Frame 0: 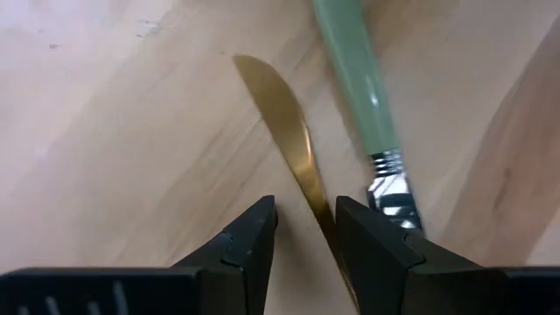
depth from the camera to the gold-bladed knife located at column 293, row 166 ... 10 centimetres
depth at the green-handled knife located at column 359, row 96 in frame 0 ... 10 centimetres
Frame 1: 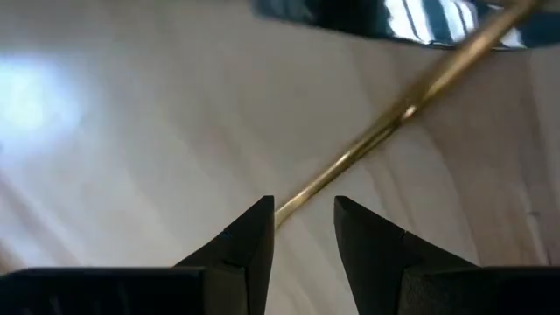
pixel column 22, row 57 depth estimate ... 14 centimetres
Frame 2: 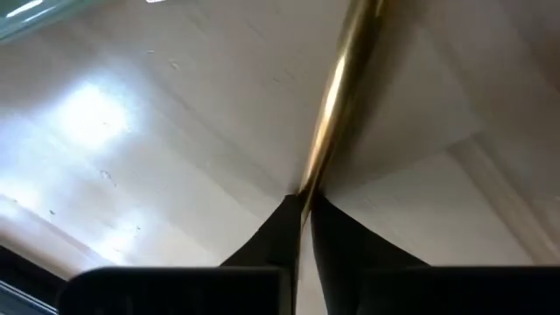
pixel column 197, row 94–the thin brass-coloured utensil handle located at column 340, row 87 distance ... 4 centimetres
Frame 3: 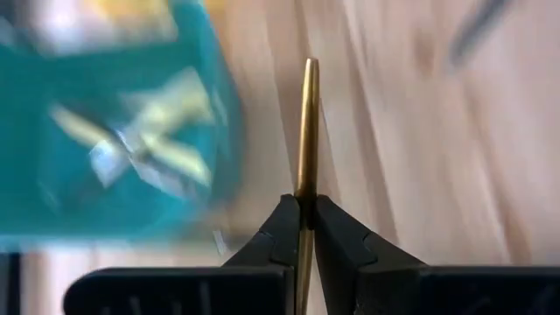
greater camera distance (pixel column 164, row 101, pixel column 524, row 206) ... Pixel column 164, row 101
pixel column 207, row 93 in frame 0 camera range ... 10 centimetres
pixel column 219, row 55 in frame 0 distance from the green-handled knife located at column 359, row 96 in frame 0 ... 5 centimetres
